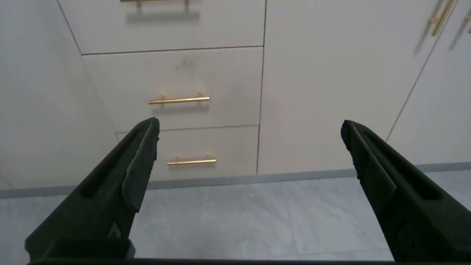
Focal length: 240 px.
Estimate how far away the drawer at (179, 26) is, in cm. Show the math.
True span ≈ 42.0 cm
Edge pixels: (71, 26), (263, 26)
Span in the image = 263 - 71 = 192 px
Distance = focal length × true span / span in the image = 240 × 42.0 / 192 = 52.5 cm
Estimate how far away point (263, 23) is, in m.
0.55
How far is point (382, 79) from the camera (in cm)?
68.3
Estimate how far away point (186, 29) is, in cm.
54.1
